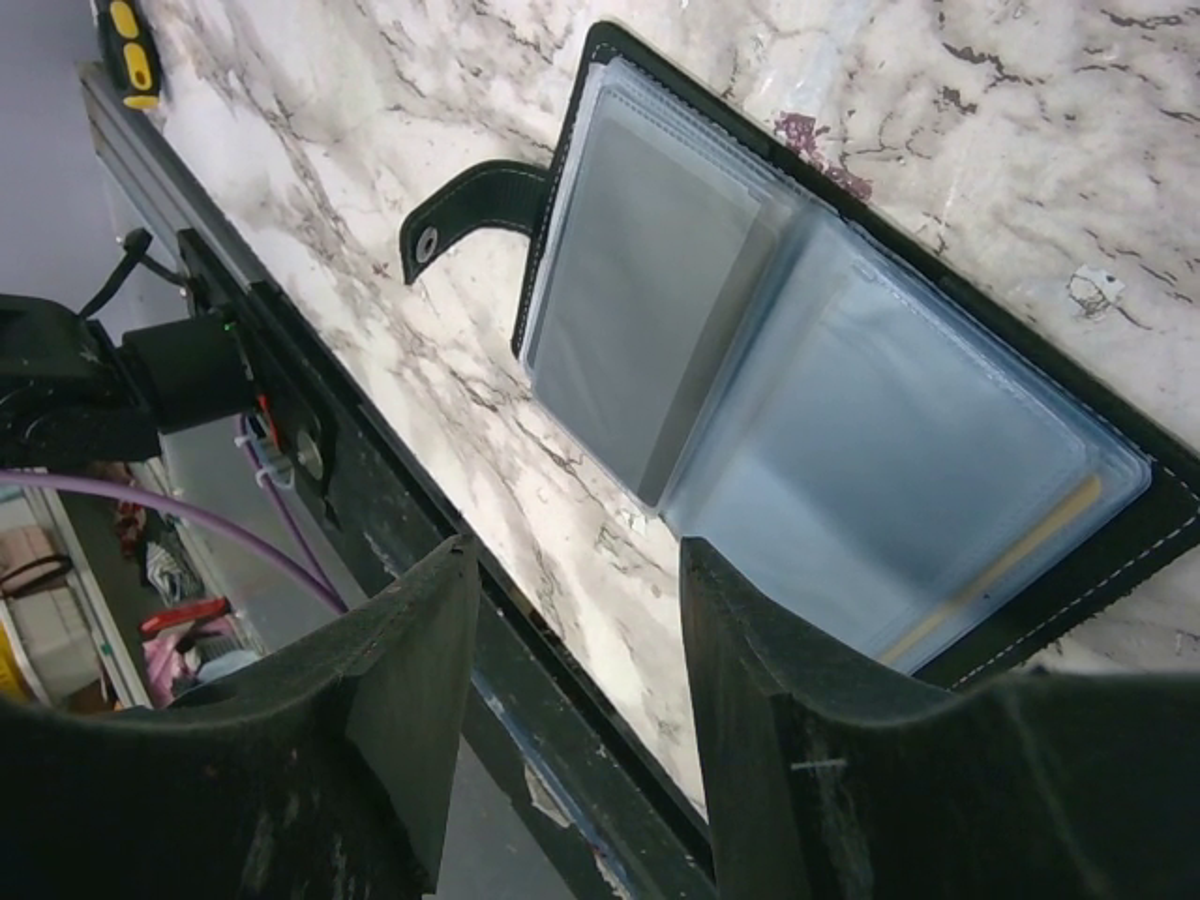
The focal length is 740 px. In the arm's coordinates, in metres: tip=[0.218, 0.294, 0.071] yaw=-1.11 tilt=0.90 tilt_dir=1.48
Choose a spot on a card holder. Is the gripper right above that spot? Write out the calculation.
Card holder: at (825, 469)
Going straight down, the gripper lands at: (724, 477)
Offset right in the image ≈ 0.027 m
Offset up in the image ≈ 0.012 m
Image right, in the arm's axes = (cos(yaw), sin(yaw)) = (cos(-1.11), sin(-1.11)) = (0.445, -0.896)
Image up, in the arm's axes = (-sin(yaw), cos(yaw)) = (0.896, 0.445)
Move = offset right * image right + offset up * image up = 0.027 * (0.445, -0.896) + 0.012 * (0.896, 0.445) = (0.023, -0.019) m
Goal = tip + move = (0.218, 0.294) + (0.023, -0.019) = (0.241, 0.275) m
Distance to move = sqrt(0.023^2 + (-0.019)^2) = 0.030 m
Lined up (within 0.02 m)? 0.030 >= 0.02, so no
